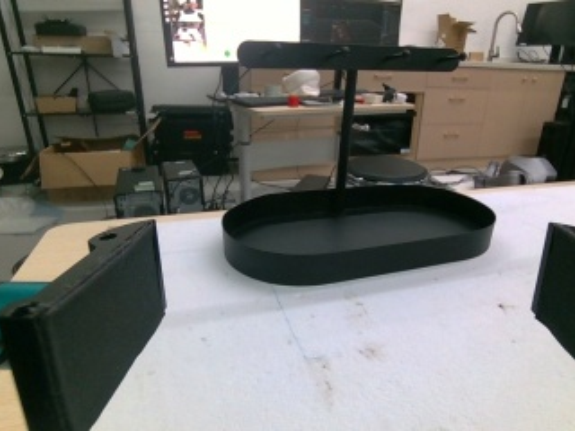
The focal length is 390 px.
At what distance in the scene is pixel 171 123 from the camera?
8.838 ft

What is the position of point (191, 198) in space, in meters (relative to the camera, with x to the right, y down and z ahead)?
(-0.424, -0.076, 1.758)

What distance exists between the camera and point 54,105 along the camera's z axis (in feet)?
8.711

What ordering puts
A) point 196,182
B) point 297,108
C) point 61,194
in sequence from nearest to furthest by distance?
point 297,108, point 196,182, point 61,194

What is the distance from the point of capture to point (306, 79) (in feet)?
6.173

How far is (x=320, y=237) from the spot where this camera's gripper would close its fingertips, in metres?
0.310

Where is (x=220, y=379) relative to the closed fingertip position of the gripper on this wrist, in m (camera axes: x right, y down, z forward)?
(-0.056, 0.092, 0.125)

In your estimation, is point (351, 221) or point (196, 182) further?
point (196, 182)

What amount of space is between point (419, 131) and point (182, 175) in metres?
1.929

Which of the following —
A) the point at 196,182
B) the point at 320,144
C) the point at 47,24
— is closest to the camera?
the point at 196,182

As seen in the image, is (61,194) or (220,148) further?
(220,148)

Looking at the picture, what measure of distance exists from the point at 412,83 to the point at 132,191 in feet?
7.051

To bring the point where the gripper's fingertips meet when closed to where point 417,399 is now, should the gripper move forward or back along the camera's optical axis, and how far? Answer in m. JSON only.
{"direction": "forward", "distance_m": 0.107}

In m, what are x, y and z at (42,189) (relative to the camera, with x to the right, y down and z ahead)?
(-1.581, -0.168, 2.598)

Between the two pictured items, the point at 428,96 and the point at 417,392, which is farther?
the point at 428,96

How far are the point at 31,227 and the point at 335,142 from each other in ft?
5.483

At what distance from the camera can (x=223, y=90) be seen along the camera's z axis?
1846 millimetres

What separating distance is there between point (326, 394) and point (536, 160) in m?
2.594

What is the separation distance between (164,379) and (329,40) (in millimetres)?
1953

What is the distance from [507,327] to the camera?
0.912ft

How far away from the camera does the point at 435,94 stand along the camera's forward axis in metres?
2.830

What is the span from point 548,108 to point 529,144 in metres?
0.316

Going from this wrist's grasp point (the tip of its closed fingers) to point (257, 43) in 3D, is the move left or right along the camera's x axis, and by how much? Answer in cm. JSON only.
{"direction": "left", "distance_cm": 4.3}

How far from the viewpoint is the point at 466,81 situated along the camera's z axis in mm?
2841

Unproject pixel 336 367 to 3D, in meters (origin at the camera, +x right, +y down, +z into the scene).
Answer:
(0.031, 0.096, 0.245)

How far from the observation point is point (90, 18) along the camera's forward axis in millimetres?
2731

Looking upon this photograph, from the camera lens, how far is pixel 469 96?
2.887 metres
